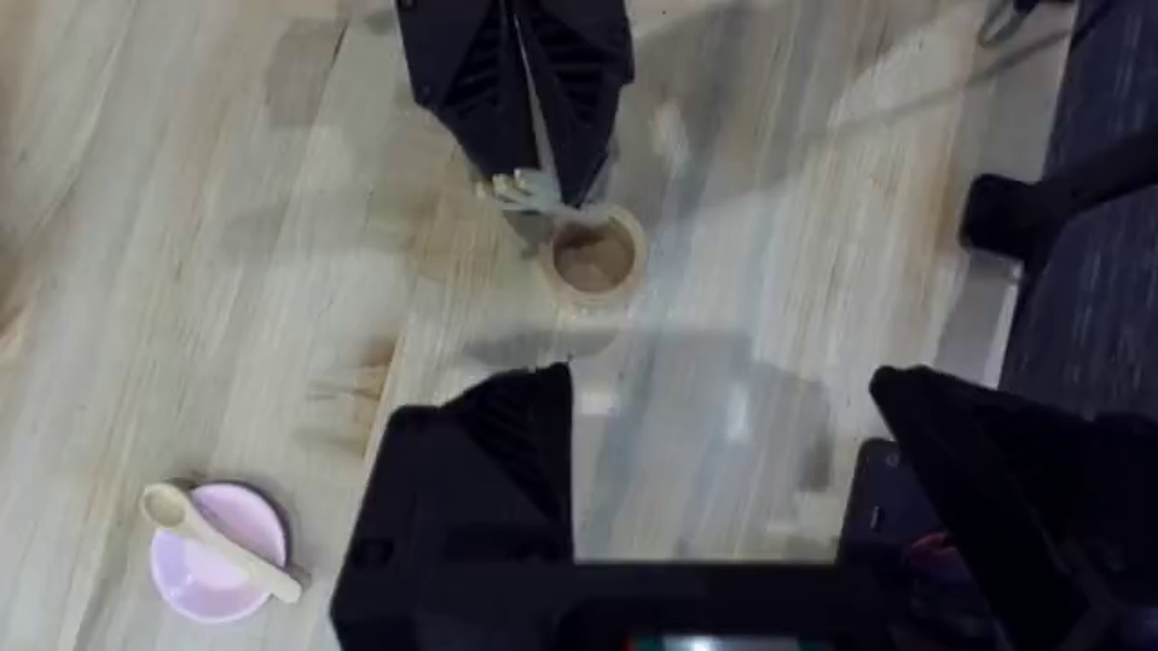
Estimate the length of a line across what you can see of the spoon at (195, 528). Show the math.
Actual size ≈ 10.7 cm
Edges: (145, 488), (290, 603)
Size in the image = sqrt((290 - 145)^2 + (603 - 488)^2) = 185 px
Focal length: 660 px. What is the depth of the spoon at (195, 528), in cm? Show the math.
Depth = focal length * actual size / size in the image = 660 * 10.7 / 185 = 38.2 cm
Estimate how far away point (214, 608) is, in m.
0.38
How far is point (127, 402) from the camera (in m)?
0.40
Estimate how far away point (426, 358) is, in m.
0.40
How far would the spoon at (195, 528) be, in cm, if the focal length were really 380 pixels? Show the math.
Depth = focal length * actual size / size in the image = 380 * 10.7 / 185 = 22.0 cm
